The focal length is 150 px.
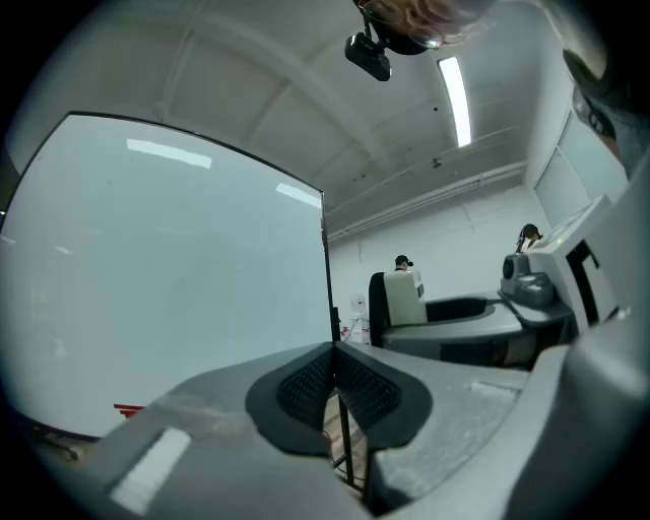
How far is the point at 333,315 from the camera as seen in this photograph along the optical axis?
65.1cm

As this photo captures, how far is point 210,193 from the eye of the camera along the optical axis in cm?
37.6

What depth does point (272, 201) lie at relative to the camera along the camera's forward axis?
1.820 ft

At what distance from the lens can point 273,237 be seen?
528 mm

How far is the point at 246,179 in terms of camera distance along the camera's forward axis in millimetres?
482

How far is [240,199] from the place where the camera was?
0.45m

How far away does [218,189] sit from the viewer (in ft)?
1.30
